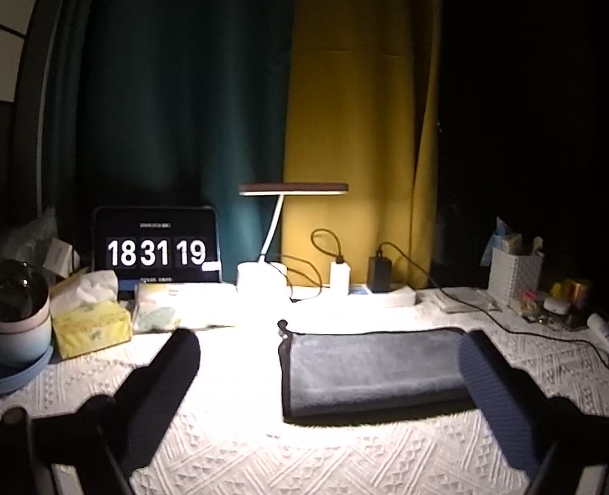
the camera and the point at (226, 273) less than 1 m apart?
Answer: Yes.
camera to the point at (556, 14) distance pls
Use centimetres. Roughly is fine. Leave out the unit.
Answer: 60
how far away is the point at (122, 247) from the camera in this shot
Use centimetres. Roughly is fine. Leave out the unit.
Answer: 57
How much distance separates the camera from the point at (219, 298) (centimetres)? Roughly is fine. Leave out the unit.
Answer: 56
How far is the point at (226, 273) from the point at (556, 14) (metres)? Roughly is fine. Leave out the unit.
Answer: 1.13
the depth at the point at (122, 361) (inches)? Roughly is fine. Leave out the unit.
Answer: 16
